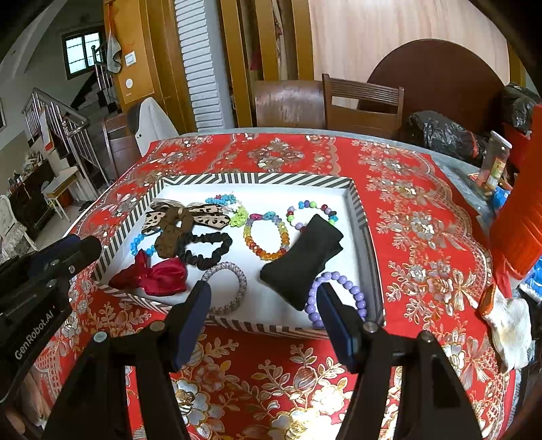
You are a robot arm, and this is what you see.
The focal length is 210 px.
To fit around the black scrunchie @ column 185, row 256, the fingers should spread 7 centimetres.
Between the striped tray and the red bow, the one lying at greater depth is the striped tray.
Looking through the camera, the black scrunchie @ column 185, row 256 is about 23 centimetres away.
